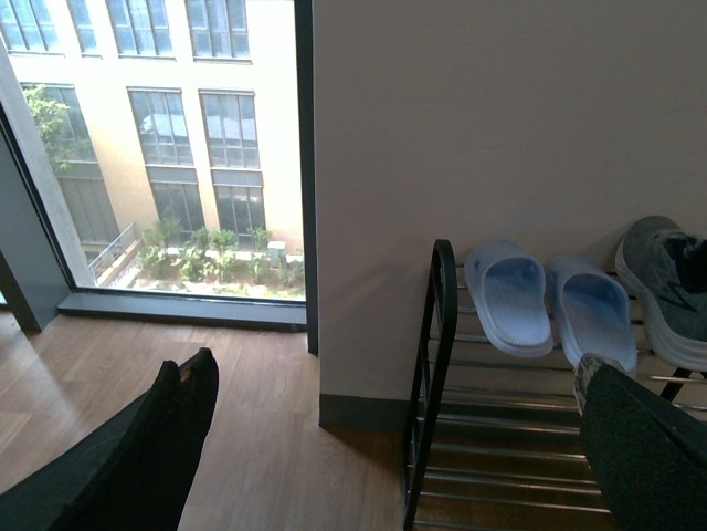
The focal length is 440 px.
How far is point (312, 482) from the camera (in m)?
0.880
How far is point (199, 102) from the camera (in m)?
0.967
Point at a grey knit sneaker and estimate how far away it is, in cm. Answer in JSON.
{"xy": [661, 262], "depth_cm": 50.6}
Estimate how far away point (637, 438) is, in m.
0.078
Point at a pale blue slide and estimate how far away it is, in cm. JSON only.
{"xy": [504, 277], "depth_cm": 58.1}
